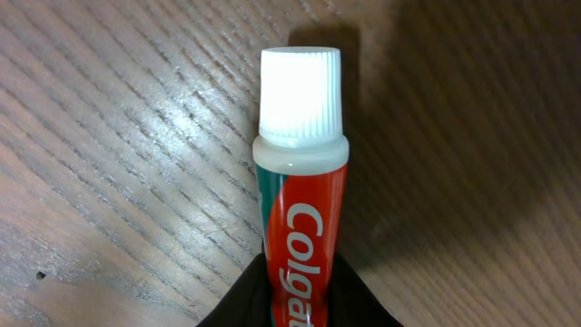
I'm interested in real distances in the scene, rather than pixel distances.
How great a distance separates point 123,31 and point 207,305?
0.09m

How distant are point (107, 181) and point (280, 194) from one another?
0.186ft

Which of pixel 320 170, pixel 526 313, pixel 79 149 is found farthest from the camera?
pixel 526 313

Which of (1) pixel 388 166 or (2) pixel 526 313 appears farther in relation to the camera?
(2) pixel 526 313

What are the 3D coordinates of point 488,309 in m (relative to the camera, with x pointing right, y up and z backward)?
(0.071, -0.052, -0.105)

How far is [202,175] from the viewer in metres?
0.09

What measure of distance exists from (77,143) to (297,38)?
67mm

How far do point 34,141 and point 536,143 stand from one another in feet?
0.46

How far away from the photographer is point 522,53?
71 millimetres

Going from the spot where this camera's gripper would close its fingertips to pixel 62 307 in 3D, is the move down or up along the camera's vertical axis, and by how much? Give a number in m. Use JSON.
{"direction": "down", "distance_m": 0.019}

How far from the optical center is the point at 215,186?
0.284ft

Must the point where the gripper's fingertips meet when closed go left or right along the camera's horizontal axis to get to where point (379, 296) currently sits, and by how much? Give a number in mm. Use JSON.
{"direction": "right", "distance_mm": 32}

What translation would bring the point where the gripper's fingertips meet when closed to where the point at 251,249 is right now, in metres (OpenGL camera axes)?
(-0.012, 0.006, 0.000)

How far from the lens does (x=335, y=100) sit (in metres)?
0.07

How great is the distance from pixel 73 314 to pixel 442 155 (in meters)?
0.14

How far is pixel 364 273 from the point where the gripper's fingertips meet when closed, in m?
0.03

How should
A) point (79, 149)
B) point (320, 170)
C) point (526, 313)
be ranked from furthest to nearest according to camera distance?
1. point (526, 313)
2. point (79, 149)
3. point (320, 170)

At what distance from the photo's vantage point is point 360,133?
0.08m

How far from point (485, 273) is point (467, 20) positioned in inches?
3.17

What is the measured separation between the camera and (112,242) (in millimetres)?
96

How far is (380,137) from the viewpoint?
0.08 m

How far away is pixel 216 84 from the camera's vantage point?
0.07 meters

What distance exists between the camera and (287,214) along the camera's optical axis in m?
0.07

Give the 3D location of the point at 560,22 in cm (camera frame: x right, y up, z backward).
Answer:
(6.2, 3.3, -6.8)

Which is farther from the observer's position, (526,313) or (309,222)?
(526,313)

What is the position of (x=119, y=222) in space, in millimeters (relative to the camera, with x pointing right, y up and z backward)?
(-55, -18, -92)

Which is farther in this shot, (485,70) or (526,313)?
(526,313)
